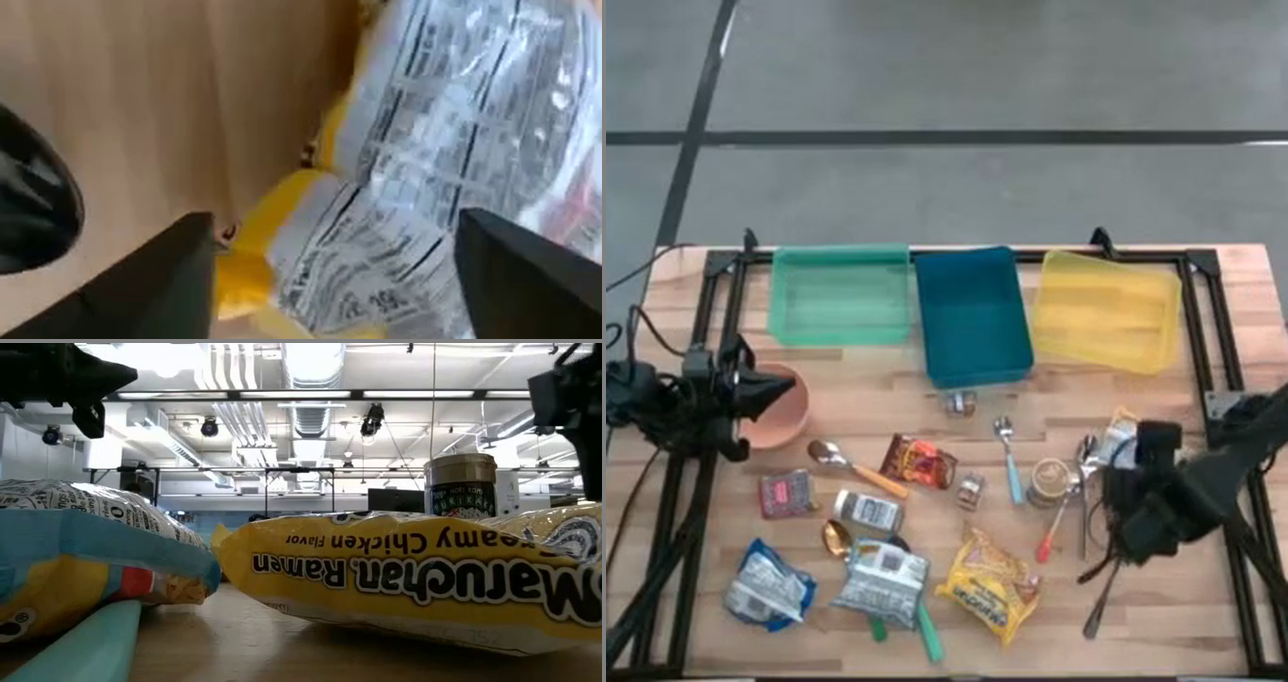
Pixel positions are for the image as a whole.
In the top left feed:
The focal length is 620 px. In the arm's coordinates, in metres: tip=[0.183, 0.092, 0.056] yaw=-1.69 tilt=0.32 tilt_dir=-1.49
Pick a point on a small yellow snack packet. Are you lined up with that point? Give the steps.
Small yellow snack packet: at (482, 144)
Spot straight below the gripper: (296, 184)
Error right in the picture ~ 0.042 m
Error up in the picture ~ 0.008 m
Picture right, in the arm's axes = (cos(yaw), sin(yaw)) = (cos(-1.69), sin(-1.69)) = (-0.119, -0.993)
Picture up, in the arm's axes = (-sin(yaw), cos(yaw)) = (0.993, -0.119)
Move = error right * picture right + error up * picture up = 0.042 * (-0.119, -0.993) + 0.008 * (0.993, -0.119) = (0.003, -0.043) m
Target = tip + move = (0.183, 0.092) + (0.003, -0.043) = (0.186, 0.049) m
Distance to move = sqrt(0.003**2 + (-0.043)**2) = 0.043 m
Lined up (within 0.02 m)? 0.043 >= 0.02, so no
